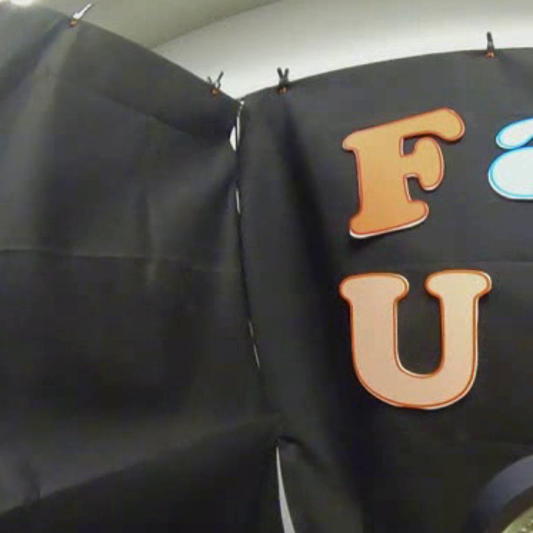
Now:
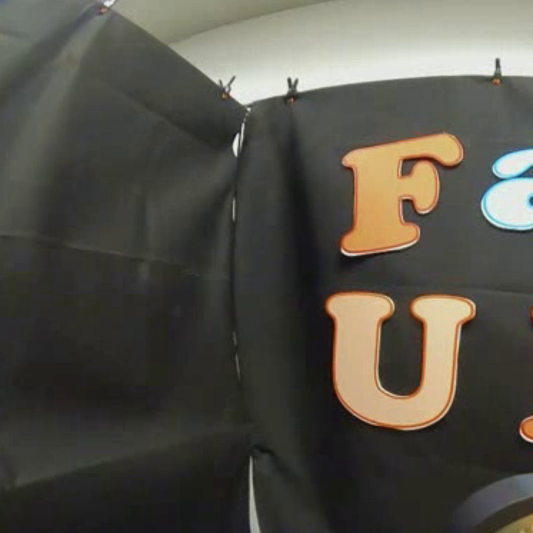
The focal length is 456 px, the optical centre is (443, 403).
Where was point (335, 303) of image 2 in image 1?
[348, 286]
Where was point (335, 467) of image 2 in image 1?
[363, 452]
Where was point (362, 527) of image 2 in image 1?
[393, 511]
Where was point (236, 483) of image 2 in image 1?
[264, 475]
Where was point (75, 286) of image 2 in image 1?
[81, 291]
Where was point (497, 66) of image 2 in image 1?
[490, 40]
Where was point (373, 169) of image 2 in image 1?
[375, 150]
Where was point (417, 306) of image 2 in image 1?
[432, 283]
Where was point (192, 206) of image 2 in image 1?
[194, 202]
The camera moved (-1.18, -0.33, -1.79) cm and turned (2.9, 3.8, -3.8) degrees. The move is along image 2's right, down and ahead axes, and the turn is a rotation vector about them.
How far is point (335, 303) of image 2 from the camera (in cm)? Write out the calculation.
In image 1: (348, 286)
Lens distortion: too large to triangulate
Depth by eye ≈ 94.6 cm
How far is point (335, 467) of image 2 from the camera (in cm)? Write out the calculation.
In image 1: (363, 452)
Lens distortion: too large to triangulate
Depth by eye ≈ 104.3 cm
